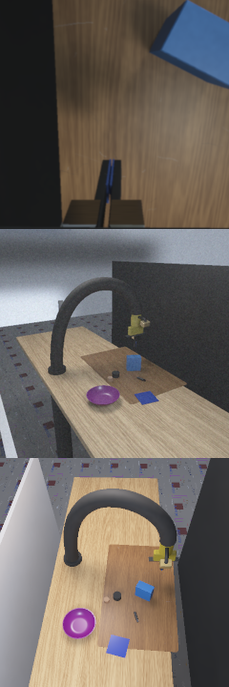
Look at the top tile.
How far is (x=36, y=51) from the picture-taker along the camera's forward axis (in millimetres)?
763

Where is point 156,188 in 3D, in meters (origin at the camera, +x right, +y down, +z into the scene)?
(0.052, 0.092, 0.257)

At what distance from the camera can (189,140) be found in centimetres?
23.8

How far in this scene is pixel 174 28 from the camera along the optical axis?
13.7 cm

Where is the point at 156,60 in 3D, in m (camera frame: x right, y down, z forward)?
(0.044, -0.057, 0.215)

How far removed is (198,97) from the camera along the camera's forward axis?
0.733 feet

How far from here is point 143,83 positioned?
8.78 inches

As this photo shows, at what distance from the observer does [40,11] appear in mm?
787

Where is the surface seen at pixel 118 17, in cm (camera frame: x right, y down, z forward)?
(0.4, -9.8, 20.6)

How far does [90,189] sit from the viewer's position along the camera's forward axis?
263 mm

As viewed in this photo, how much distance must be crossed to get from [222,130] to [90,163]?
0.16 m

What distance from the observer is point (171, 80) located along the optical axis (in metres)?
0.22

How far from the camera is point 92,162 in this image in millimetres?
252
